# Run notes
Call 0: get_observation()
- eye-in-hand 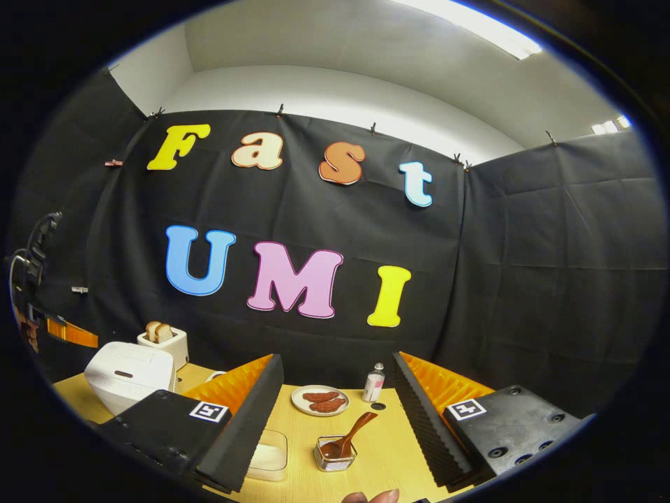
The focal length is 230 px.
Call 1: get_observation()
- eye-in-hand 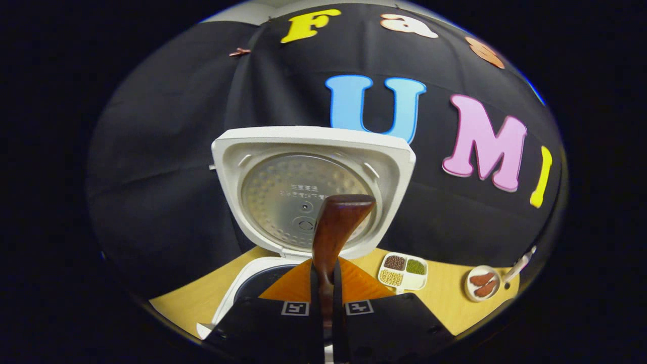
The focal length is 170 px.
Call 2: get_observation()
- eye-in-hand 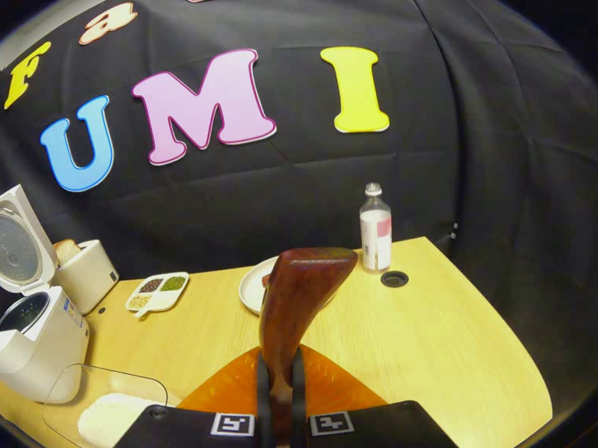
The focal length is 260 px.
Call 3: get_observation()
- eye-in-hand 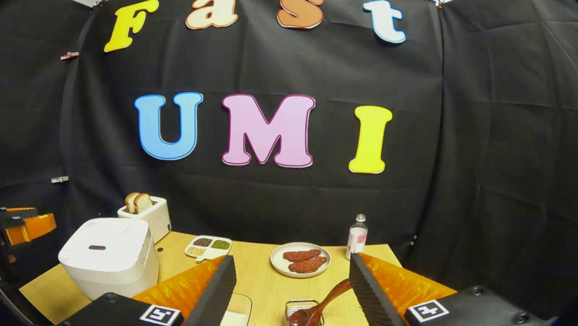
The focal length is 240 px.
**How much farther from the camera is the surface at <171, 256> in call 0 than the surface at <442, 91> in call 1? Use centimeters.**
43.7 cm.

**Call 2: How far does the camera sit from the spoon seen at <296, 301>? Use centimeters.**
~8.8 cm.

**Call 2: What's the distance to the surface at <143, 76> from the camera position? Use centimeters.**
~48.0 cm.

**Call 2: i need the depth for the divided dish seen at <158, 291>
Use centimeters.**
~51.3 cm.

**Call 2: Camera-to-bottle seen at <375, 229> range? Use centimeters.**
~43.4 cm.

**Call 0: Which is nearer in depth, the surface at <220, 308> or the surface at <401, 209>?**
The surface at <220, 308>.

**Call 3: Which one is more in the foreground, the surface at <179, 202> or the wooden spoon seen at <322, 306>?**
The wooden spoon seen at <322, 306>.

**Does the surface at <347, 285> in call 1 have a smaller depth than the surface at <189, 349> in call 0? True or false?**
True.

